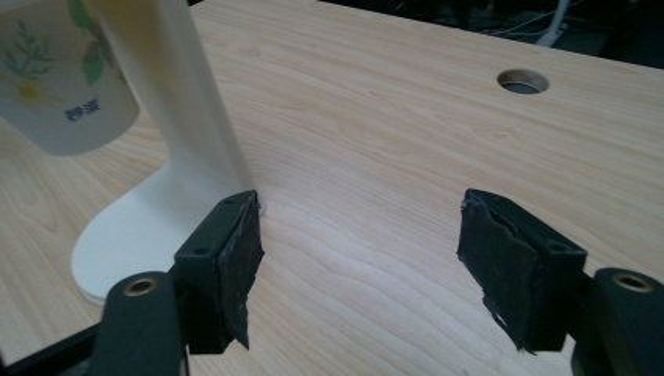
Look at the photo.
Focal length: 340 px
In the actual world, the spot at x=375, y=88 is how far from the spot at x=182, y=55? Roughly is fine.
about 239 mm

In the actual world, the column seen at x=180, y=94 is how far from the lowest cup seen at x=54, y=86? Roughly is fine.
about 60 mm

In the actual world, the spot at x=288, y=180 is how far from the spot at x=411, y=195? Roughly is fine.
about 100 mm

